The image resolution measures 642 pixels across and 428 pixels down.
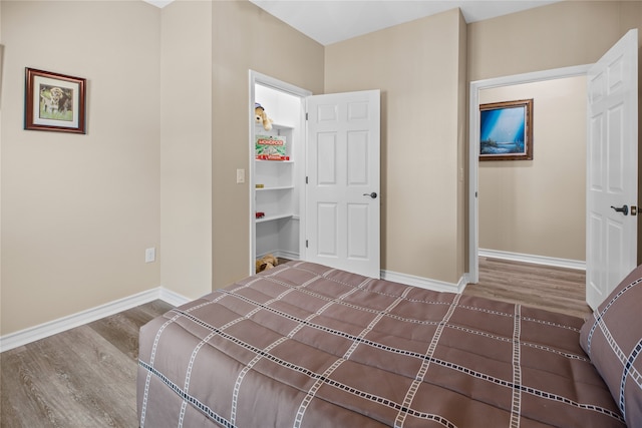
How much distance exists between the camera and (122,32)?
9.08 ft

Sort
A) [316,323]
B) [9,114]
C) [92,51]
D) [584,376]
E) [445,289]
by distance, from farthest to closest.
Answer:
[445,289], [92,51], [9,114], [316,323], [584,376]

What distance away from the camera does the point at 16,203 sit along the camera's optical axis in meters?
2.23

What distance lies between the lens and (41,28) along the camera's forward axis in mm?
2312

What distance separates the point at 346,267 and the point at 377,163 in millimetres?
1193

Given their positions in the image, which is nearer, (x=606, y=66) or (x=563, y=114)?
(x=606, y=66)

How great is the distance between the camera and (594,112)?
9.15ft

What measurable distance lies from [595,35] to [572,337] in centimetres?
303

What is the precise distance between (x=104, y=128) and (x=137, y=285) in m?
1.39

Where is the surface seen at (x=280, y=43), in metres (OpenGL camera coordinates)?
(-0.41, 1.71, -3.29)

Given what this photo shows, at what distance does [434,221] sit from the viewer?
3.35 meters

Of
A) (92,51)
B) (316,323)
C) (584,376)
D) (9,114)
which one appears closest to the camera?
(584,376)

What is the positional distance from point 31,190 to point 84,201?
35 centimetres

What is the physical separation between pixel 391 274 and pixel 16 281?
3226 mm

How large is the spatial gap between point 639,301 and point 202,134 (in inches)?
108

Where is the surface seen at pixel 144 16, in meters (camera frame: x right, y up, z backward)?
(-1.57, 1.76, -2.91)

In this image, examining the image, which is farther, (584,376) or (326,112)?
(326,112)

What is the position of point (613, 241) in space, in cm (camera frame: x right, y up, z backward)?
(219, -20, -246)

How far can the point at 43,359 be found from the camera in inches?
83.0

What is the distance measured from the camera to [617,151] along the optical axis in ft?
7.79

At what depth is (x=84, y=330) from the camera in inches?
98.5

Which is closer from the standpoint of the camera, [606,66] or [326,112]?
[606,66]

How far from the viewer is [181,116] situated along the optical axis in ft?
9.51
